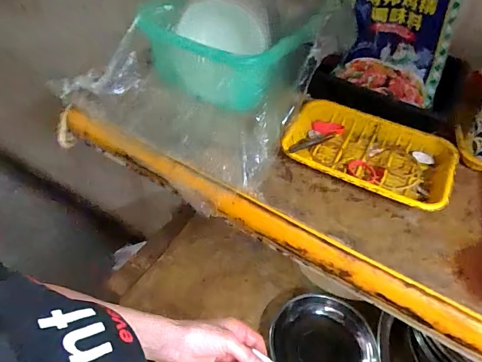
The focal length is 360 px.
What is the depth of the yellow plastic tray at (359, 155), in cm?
40.5
